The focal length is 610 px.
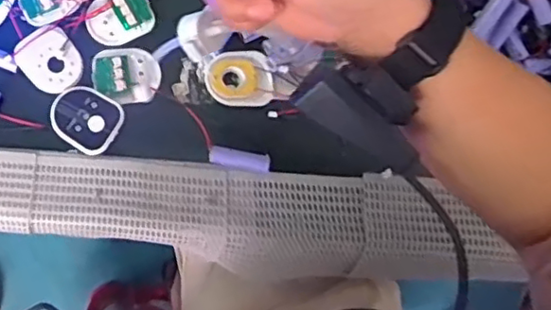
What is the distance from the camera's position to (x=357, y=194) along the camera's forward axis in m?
0.54

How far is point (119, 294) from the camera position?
41.98 inches

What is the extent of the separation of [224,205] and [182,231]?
0.04 meters

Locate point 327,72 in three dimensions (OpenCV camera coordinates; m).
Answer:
(0.027, -0.047, 0.356)

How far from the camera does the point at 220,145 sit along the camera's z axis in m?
0.52

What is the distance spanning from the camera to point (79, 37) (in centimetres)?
50.7

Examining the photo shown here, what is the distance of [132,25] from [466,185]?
290 millimetres

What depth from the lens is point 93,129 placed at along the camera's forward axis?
49.0cm

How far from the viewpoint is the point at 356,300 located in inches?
23.71

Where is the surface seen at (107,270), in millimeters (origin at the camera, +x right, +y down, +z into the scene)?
(-310, 214, 1121)

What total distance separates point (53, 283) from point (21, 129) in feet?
2.19

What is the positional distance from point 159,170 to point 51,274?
67.4cm

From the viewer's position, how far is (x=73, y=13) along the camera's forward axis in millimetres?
503

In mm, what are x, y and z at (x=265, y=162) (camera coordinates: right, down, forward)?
(-11, 5, 518)

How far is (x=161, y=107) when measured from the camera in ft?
1.70

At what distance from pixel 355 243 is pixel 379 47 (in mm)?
217

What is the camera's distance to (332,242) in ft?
1.74

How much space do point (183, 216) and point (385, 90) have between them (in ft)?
0.75
